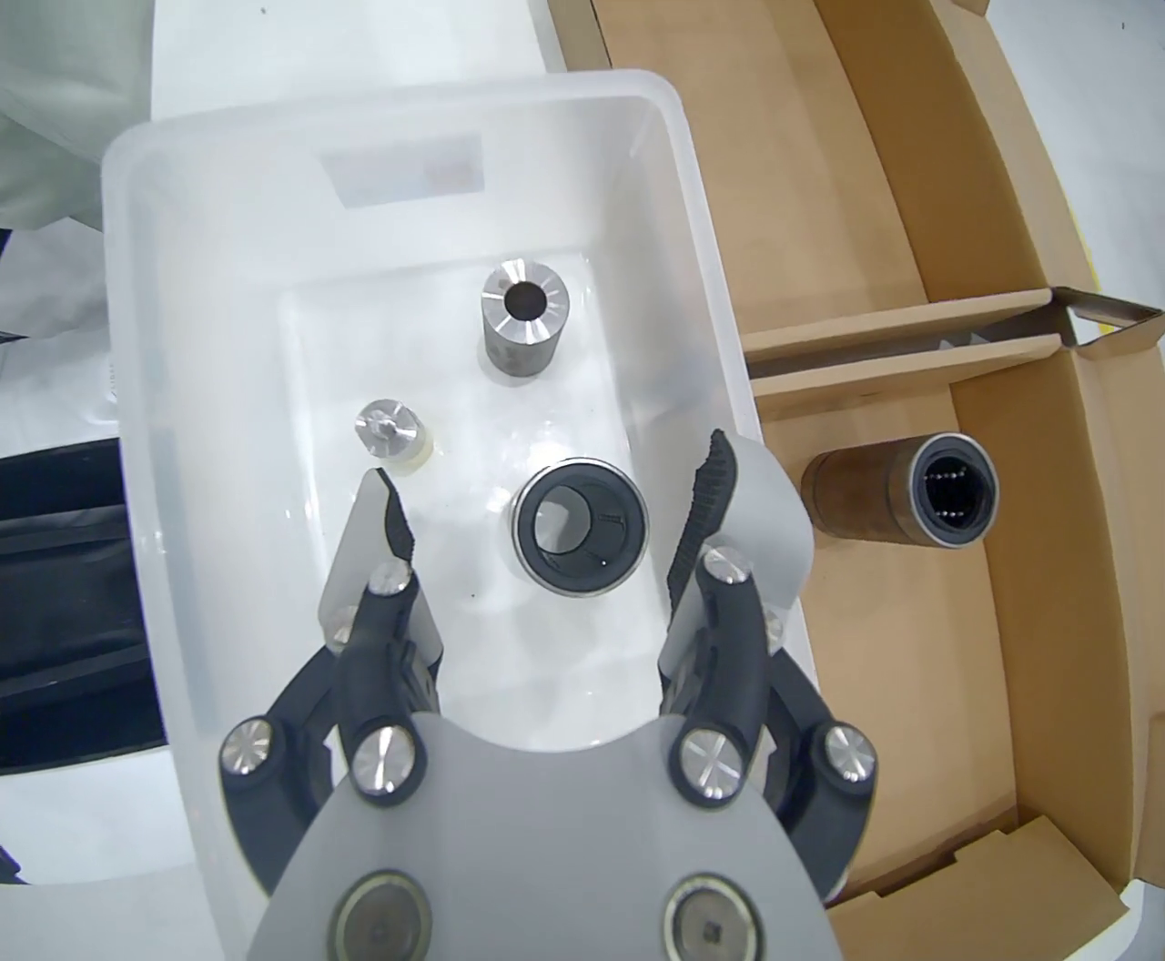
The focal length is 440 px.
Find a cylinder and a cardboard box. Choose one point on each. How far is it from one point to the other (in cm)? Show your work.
Cylinder: at (867, 499), depth ≈ 20.1 cm
Cardboard box: at (887, 205), depth ≈ 27.4 cm
Gap in the image plane ≈ 20.3 cm
Depth gap = 27.4 − 20.1 = 7.3 cm
Total distance = √(gap in the image plane² + depth gap²) = √(20.3² + 7.3²) = 21.6 cm
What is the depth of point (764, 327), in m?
0.25
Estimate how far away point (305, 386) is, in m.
0.22
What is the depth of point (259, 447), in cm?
21.3
